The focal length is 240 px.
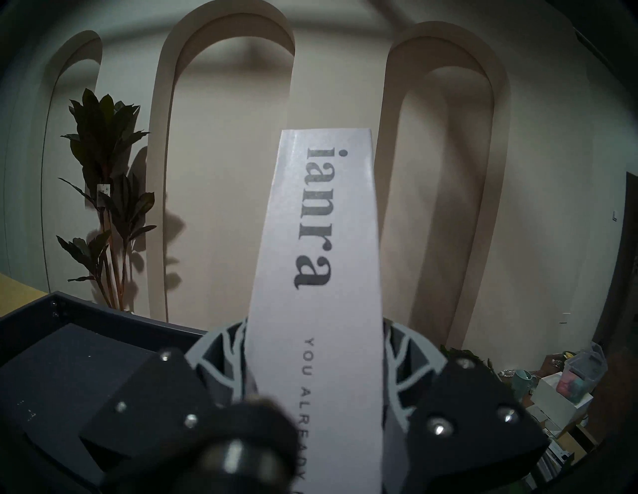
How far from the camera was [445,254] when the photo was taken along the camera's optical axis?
1.568 m

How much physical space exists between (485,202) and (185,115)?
6.478 ft

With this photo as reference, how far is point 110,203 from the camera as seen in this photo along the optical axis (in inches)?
46.72

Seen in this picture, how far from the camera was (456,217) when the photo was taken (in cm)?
151.7

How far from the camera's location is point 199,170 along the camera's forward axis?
148.0cm

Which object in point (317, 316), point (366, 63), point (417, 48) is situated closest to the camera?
point (317, 316)

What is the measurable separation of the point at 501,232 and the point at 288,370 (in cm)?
168.7

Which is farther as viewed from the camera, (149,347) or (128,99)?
(128,99)

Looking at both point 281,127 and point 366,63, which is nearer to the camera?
point 366,63

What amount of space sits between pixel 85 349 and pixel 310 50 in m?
1.509

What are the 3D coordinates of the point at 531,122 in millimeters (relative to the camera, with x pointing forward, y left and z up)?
(1198, -1306, 762)

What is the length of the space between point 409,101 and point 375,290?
5.474ft

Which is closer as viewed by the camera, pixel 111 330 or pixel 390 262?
pixel 111 330

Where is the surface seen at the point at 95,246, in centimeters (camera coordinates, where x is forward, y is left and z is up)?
(114.4, 119.3, 0.5)

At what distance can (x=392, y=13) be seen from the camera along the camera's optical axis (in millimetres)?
1102

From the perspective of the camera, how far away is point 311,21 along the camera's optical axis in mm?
1121

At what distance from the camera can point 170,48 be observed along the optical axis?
1.201m

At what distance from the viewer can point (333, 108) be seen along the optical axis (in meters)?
1.222

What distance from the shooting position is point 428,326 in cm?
167.6

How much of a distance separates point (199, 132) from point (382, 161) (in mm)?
1153

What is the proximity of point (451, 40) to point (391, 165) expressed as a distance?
0.909 meters

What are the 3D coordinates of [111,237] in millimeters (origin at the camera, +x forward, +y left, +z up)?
(1257, 1181, 61)

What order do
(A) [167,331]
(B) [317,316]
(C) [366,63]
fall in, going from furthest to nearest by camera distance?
(C) [366,63]
(A) [167,331]
(B) [317,316]
